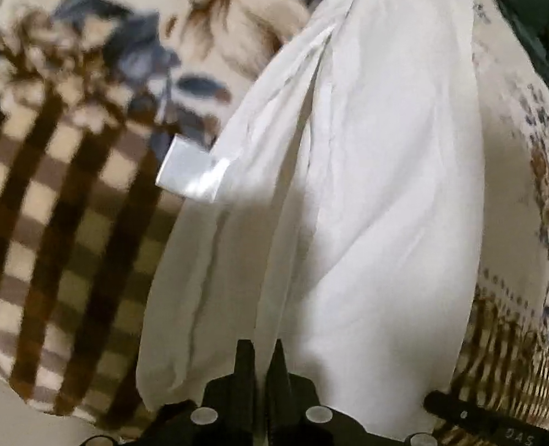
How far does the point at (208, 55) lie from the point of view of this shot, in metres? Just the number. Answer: 0.158
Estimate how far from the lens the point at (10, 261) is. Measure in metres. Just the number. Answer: 0.106
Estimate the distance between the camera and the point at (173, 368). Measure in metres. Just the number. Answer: 0.131
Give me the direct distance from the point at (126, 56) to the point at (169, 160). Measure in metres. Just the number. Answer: 0.059
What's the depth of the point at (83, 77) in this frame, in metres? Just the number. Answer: 0.126
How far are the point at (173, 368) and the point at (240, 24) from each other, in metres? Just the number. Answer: 0.184
